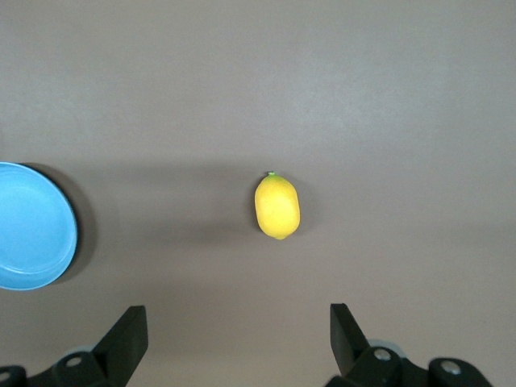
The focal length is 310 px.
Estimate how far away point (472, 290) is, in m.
0.468
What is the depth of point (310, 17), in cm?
40.9
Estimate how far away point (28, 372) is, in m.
0.530
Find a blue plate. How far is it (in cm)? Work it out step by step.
Position in the image: (32, 226)
Opposite edges: (39, 172), (39, 288)
Size in the image = 288 - 172 = 116 px
True size ≈ 17.9 cm
Depth = focal length × true size / size in the image = 310 × 17.9 / 116 = 47.8 cm
